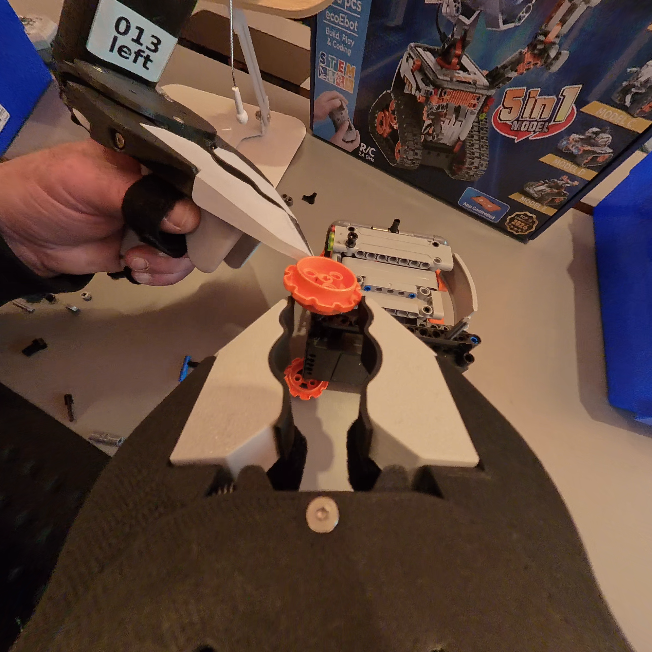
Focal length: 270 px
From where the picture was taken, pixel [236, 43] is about forty-five centimetres away.
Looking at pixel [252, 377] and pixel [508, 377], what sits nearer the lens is pixel [252, 377].
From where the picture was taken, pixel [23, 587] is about seventeen centimetres away.
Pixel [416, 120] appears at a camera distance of thirty centimetres.
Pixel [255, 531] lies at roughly five centimetres from the camera.
